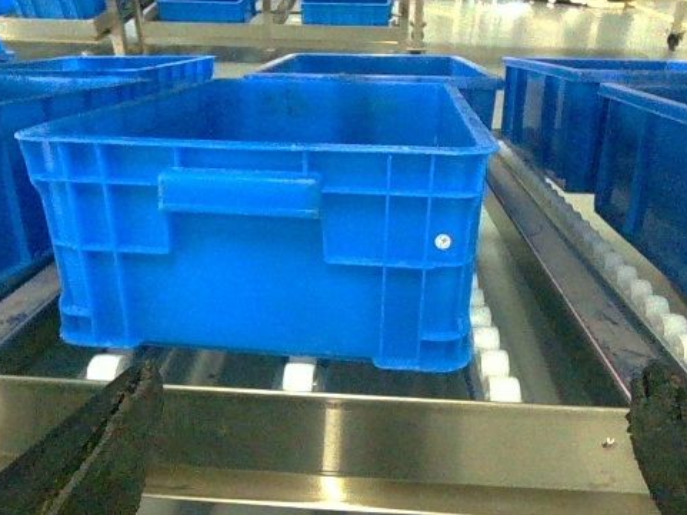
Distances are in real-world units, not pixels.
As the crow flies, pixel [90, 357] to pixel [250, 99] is 43.4 cm.
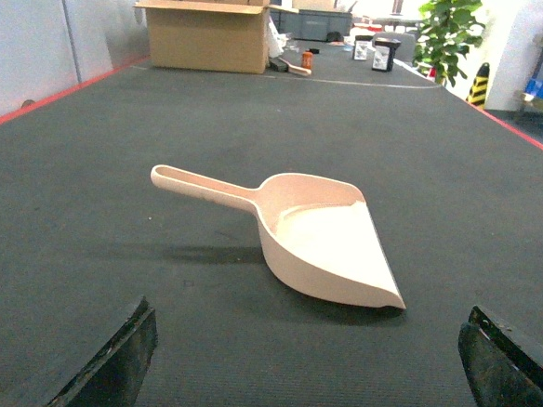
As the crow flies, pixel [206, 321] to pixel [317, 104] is 92.8 cm.
